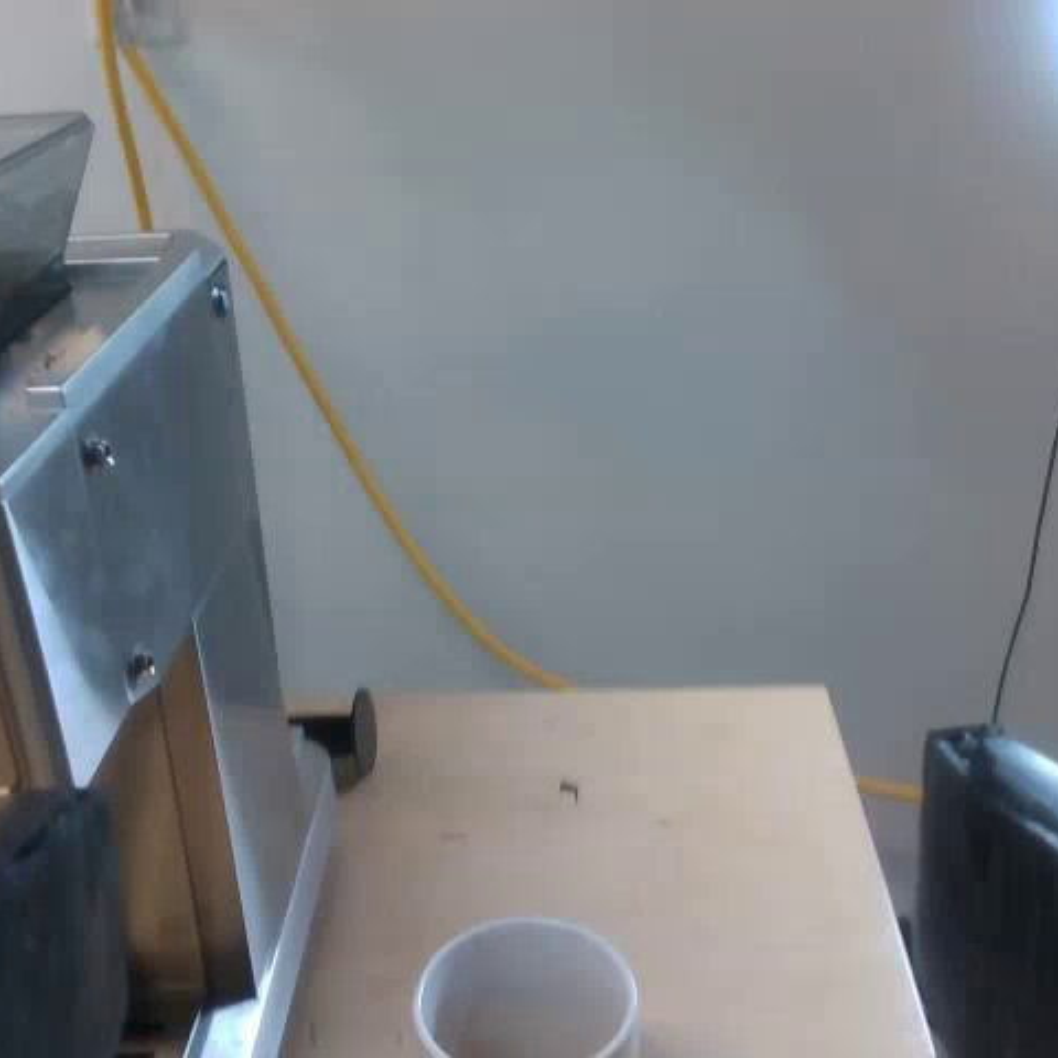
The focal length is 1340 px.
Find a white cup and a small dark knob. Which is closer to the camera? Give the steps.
White cup: at (527, 990), depth ~ 53.4 cm
Small dark knob: at (360, 735), depth ~ 76.0 cm
Comparison: 53.4 < 76.0
Closer to the camera: white cup
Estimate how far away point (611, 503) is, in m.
1.24
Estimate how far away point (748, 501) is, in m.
1.22
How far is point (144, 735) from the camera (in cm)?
50.7
